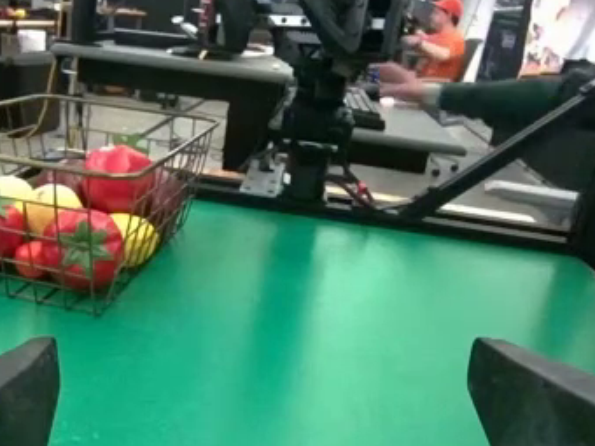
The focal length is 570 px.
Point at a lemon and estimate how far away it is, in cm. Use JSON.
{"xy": [139, 233], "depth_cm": 52.1}
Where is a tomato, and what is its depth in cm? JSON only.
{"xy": [84, 250], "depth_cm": 45.7}
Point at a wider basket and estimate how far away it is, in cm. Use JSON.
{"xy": [49, 254], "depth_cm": 46.4}
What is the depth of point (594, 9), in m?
4.12
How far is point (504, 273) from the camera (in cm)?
62.7
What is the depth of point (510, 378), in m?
0.10
